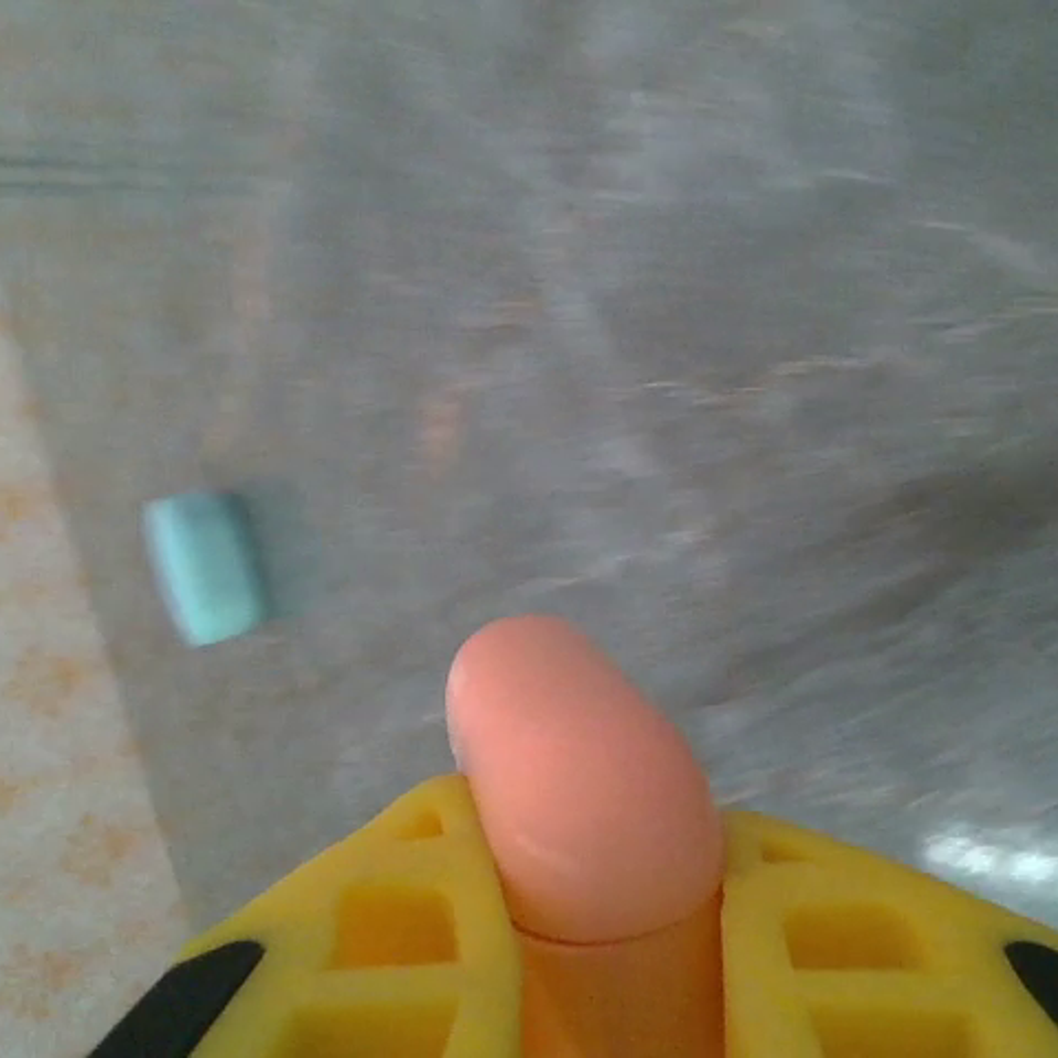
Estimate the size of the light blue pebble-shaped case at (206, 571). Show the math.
Real size ≈ 5.8 cm
Endpoints: (187, 493), (224, 639)
Size in the image = √((224 − 187)² + (639 − 493)²) = 151 px
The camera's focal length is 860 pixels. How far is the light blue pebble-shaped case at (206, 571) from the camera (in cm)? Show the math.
Distance from the camera = focal length × real size / size in the image = 860 × 5.8 / 151 = 33.0 cm
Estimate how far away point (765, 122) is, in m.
0.126
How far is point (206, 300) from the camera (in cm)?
30.9
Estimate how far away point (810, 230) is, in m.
0.125
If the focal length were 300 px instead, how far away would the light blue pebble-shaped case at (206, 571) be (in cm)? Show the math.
Distance from the camera = focal length × real size / size in the image = 300 × 5.8 / 151 = 11.5 cm
